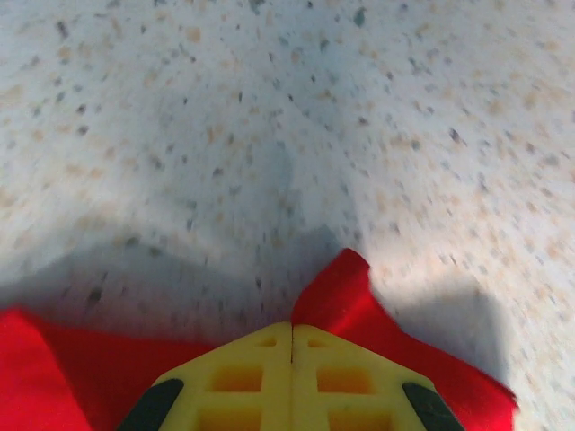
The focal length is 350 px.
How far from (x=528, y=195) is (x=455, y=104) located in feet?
0.14

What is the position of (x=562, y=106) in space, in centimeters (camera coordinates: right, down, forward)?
(8.8, -3.5, 11.0)

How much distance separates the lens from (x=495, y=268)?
0.396 feet

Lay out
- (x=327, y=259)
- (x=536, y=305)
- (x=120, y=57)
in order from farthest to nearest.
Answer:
1. (x=536, y=305)
2. (x=327, y=259)
3. (x=120, y=57)

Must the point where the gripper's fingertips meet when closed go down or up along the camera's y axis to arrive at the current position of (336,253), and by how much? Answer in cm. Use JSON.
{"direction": "up", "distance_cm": 2.2}

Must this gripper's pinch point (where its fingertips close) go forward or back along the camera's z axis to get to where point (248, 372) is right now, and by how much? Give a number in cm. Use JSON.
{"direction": "back", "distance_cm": 2.2}

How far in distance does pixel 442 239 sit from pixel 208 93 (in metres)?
0.08

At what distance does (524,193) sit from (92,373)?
0.14m

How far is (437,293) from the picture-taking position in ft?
0.39

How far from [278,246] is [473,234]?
6.5 cm

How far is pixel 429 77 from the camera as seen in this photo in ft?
0.33

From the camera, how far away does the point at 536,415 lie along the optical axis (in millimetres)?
144

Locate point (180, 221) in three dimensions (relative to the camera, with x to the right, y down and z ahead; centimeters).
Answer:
(-3.0, 0.2, 9.7)

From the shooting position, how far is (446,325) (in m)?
0.12

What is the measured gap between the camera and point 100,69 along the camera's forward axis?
84 millimetres

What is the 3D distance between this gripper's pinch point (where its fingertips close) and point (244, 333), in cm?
2.2

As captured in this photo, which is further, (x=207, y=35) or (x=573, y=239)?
(x=573, y=239)

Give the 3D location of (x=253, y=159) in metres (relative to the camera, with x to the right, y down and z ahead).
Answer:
(-0.009, -0.015, 0.096)

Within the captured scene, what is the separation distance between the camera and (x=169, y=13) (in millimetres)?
84

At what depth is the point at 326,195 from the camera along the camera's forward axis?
0.10 m

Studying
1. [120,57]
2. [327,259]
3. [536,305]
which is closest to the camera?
[120,57]

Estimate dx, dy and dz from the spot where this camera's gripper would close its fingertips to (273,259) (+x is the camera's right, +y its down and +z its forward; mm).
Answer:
(-5, -21, 11)

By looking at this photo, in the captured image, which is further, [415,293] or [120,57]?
[415,293]

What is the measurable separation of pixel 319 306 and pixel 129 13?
0.299ft

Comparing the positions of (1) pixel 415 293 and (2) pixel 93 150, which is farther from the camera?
(1) pixel 415 293

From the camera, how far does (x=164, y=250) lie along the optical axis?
9.8 cm
